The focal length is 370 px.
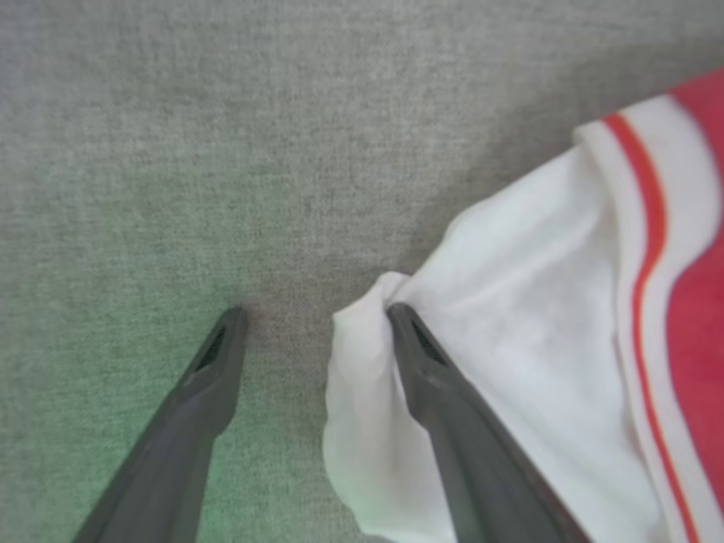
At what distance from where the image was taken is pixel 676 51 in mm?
111

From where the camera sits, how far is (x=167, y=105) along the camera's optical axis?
87 millimetres

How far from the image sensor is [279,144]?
97mm

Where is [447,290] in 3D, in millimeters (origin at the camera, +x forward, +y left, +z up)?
(102, -22, -5)

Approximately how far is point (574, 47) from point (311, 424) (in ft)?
0.428

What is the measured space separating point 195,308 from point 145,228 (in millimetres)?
25

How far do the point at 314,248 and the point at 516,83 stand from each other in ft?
0.238

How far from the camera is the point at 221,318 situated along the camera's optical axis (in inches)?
3.71

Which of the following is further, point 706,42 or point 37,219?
point 706,42

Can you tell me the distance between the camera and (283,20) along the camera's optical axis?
3.60 inches

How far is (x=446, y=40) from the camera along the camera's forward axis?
0.101m

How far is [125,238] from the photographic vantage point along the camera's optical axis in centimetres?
8.9

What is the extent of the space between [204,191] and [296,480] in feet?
0.284

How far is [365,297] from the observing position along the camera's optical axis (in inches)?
3.87

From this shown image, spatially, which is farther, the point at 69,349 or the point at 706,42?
the point at 706,42

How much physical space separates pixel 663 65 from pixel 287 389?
0.471ft

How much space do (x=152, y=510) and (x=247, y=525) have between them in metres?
0.065

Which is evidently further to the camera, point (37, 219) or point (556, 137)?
point (556, 137)

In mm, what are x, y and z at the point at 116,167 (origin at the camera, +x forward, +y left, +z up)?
(86, 62, 26)

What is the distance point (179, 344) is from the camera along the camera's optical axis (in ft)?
0.309

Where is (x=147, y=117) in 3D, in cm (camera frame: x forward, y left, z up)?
(8.6, 5.4, 3.9)
